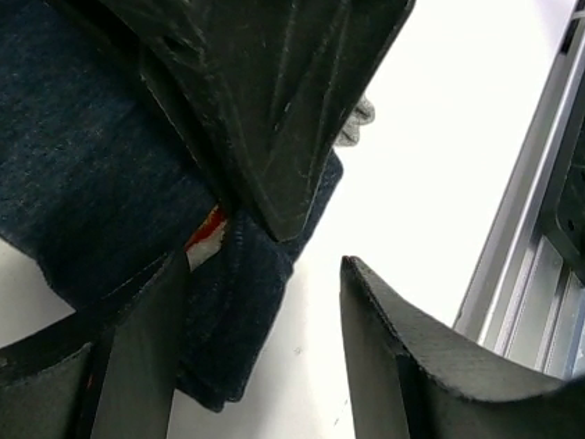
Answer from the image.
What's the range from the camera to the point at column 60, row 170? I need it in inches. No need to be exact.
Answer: Depth: 6 in.
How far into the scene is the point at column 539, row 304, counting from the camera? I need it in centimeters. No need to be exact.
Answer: The camera is 28 cm from the point at column 539, row 304.
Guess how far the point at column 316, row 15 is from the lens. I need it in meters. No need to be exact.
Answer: Roughly 0.12 m from the viewpoint.
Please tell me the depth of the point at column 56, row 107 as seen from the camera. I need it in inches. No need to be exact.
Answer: Maybe 6 in.
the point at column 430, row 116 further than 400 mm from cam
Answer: No.
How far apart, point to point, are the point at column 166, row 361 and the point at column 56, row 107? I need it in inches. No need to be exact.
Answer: That's roughly 3 in.
